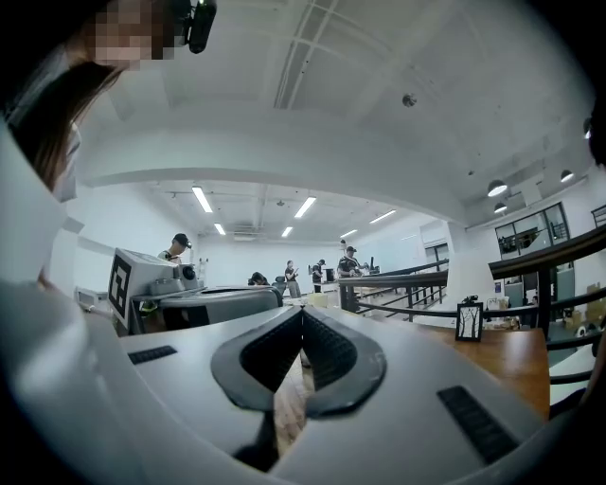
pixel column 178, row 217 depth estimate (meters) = 3.60
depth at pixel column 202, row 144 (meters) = 1.31
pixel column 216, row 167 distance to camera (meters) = 1.30
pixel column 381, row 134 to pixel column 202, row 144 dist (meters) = 2.95
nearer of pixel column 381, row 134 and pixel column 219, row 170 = pixel column 219, row 170
